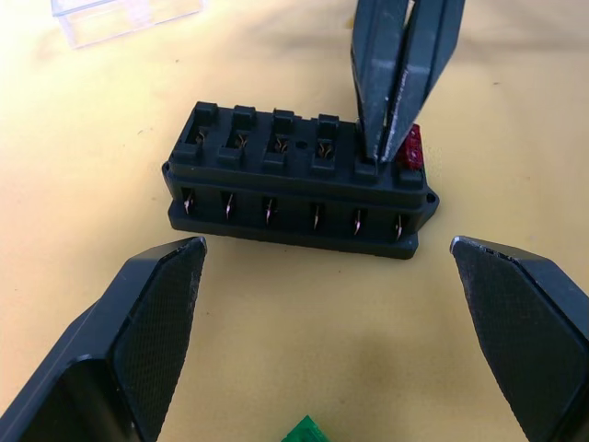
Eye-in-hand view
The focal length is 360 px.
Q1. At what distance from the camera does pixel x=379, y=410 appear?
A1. 0.101 m

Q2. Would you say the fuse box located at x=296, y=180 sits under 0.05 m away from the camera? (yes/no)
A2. no

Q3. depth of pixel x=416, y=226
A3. 0.122 m

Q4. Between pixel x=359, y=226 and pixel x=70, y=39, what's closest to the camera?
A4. pixel x=359, y=226

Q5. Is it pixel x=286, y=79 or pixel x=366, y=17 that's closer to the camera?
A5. pixel x=366, y=17

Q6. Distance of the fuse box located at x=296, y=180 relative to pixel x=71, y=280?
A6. 0.088 m

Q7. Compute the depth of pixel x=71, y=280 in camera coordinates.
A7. 0.128 m

